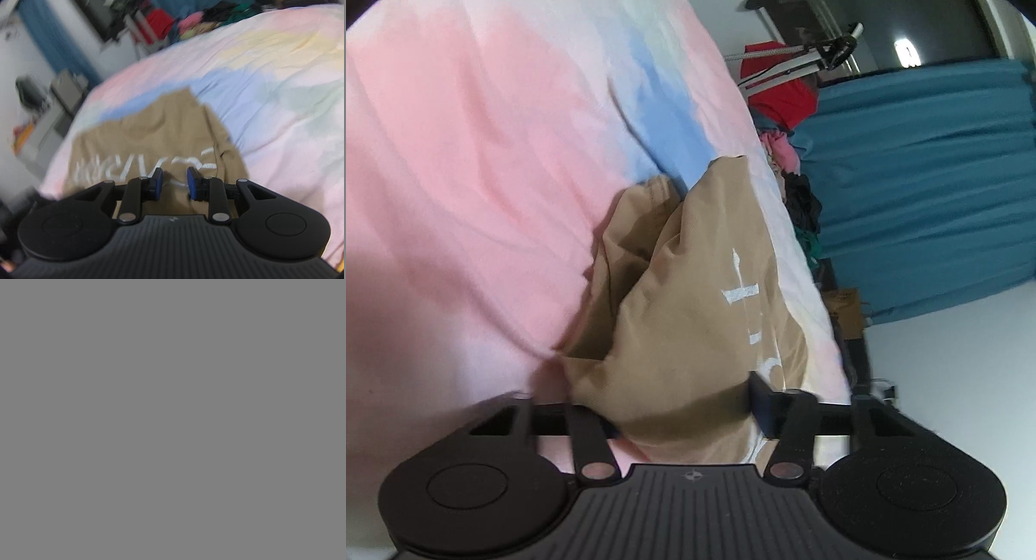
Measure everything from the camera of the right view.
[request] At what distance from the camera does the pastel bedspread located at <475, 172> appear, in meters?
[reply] 0.102 m
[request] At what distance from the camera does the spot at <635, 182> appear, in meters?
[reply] 0.203 m
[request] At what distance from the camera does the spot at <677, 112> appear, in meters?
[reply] 0.292 m
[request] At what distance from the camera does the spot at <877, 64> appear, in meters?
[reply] 1.204 m
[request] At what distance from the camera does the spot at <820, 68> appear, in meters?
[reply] 0.952 m
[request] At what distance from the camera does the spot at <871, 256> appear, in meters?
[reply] 1.782 m
